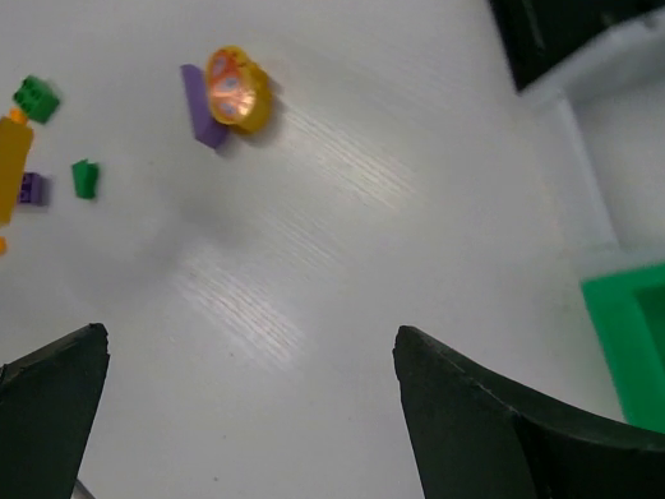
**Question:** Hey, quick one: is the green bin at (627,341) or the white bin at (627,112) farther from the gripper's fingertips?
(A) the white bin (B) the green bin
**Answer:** A

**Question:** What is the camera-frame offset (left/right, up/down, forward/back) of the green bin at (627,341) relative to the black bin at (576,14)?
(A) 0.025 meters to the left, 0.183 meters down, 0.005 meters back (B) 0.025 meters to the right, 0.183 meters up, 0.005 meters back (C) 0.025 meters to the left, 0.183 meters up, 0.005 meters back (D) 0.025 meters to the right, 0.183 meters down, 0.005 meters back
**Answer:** D

